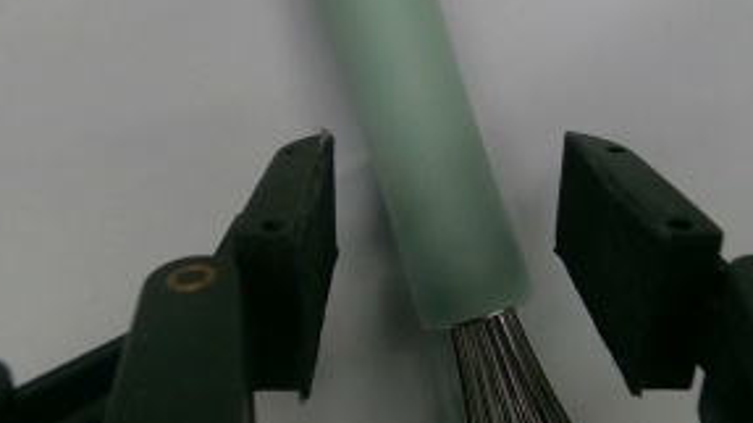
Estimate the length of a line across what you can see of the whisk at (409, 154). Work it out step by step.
Actual size ≈ 2.2 cm
Endpoints: (372, 167), (479, 131)
Apparent size = √((479 - 372)² + (167 - 131)²) = 113 px
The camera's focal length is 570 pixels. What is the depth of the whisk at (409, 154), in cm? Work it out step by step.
Depth = focal length × actual size / apparent size = 570 × 2.2 / 113 = 11.1 cm
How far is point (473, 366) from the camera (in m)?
0.099
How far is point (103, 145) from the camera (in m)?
0.126
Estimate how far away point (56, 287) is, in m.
0.120
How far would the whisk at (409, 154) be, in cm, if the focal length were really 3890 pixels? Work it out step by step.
Depth = focal length × actual size / apparent size = 3890 × 2.2 / 113 = 75.7 cm
